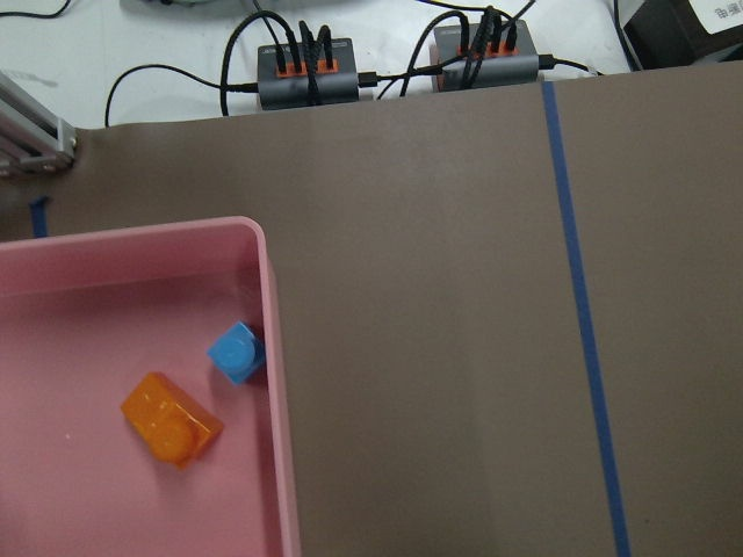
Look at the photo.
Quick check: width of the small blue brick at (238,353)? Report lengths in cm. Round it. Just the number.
3
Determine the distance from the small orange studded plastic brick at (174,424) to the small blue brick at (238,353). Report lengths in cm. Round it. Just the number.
6
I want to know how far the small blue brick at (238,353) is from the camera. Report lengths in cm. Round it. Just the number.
33
